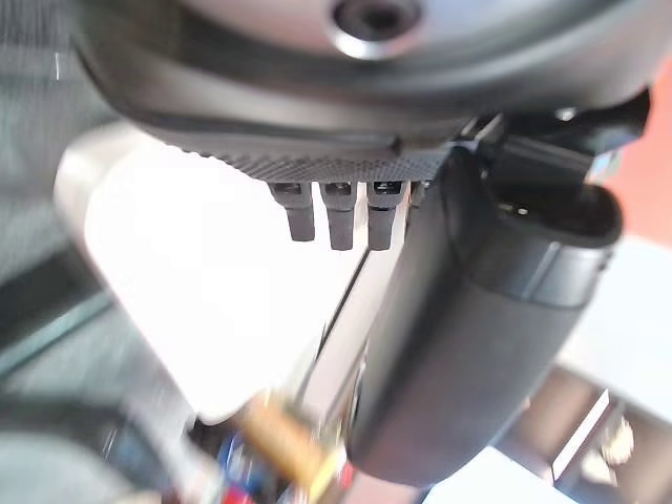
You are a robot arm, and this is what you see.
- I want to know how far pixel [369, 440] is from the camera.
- It's about 0.085 meters away.
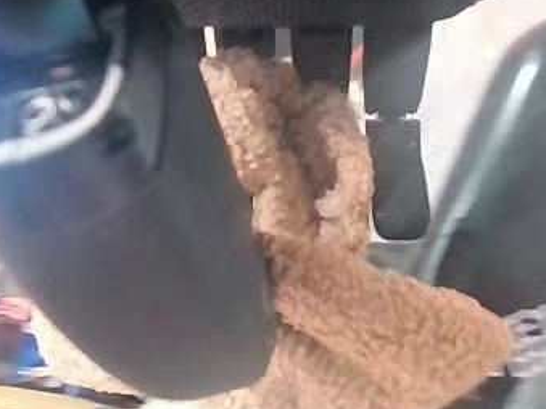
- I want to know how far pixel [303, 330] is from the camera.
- It's about 0.094 meters away.
